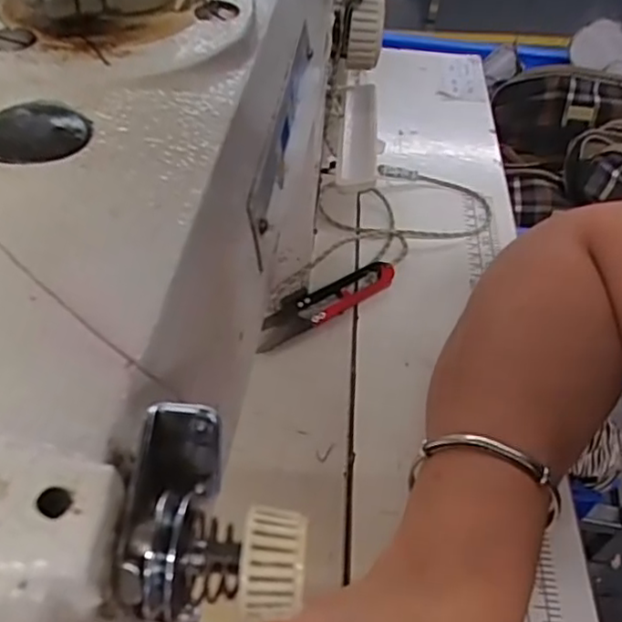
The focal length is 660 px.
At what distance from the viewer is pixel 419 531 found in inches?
9.93

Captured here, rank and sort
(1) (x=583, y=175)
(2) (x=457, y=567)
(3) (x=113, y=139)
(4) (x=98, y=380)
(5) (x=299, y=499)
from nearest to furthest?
(4) (x=98, y=380) < (3) (x=113, y=139) < (2) (x=457, y=567) < (5) (x=299, y=499) < (1) (x=583, y=175)

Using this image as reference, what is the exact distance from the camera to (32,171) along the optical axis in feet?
0.403

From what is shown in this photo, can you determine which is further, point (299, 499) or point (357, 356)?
point (357, 356)

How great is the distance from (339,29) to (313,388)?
199mm

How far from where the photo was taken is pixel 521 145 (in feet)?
2.175

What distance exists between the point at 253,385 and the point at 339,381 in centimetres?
4.9

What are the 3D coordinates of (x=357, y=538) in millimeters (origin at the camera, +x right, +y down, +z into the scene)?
(22, 108, 311)

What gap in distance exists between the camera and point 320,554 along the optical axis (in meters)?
0.304

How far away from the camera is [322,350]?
38.0cm

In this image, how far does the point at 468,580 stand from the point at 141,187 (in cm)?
18.7

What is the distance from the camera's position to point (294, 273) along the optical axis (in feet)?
1.253

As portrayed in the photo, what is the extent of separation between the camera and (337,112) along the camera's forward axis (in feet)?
1.362

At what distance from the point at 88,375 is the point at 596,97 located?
2.162 ft

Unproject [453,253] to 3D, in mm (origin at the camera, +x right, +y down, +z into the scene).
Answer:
(96, -39, 444)

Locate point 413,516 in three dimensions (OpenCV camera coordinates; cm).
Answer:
(4.0, 8.1, 25.9)

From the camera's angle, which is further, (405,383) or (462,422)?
(405,383)

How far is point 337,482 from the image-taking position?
329 millimetres

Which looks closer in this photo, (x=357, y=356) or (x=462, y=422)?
(x=462, y=422)

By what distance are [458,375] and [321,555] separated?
0.348ft

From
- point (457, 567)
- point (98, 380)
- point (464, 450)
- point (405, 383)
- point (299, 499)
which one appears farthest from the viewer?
point (405, 383)

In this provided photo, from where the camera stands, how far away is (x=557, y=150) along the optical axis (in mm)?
654

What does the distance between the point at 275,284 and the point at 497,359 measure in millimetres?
134
